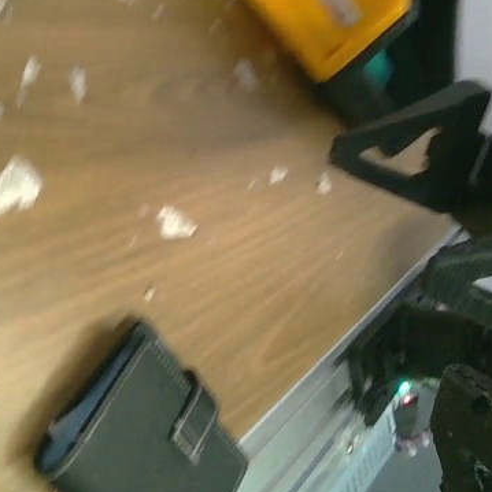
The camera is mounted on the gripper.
Straight-line range from the fingertips to the card holder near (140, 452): 14.7 centimetres.
